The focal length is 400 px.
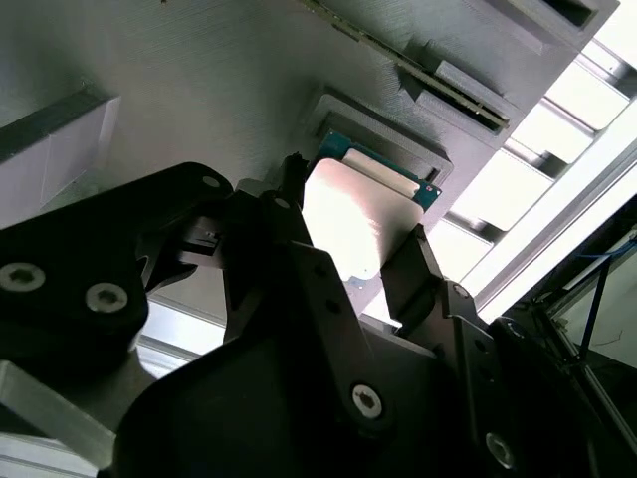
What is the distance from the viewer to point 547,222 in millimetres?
185

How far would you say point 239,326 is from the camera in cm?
9.7

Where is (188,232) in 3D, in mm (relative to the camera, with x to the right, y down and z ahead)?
(-34, -1, 105)

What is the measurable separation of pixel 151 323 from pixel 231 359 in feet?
0.60

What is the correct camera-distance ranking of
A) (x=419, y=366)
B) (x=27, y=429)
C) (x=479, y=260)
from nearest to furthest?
(x=27, y=429) → (x=419, y=366) → (x=479, y=260)

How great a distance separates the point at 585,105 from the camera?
0.507 ft

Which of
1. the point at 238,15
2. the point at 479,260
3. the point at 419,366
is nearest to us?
the point at 419,366

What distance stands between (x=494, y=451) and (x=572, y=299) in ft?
4.19

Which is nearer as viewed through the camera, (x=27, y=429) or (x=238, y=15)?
(x=27, y=429)

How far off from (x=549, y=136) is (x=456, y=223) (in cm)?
5.3

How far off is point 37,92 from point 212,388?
0.490 feet

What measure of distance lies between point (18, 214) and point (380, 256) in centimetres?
12.0

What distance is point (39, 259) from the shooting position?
0.215 ft

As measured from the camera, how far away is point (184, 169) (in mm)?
109

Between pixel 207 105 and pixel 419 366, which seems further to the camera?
pixel 207 105

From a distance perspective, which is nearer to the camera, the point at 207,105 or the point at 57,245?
the point at 57,245

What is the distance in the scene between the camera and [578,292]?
3.630ft

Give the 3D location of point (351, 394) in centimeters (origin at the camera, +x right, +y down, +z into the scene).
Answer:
(0.6, 2.6, 6.3)

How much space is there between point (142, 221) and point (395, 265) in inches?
3.68

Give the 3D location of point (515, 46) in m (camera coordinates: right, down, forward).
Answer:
(0.069, -0.067, 0.136)

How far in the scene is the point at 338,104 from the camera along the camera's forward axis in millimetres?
138

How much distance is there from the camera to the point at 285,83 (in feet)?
0.48

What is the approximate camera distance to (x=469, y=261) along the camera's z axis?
19.9cm
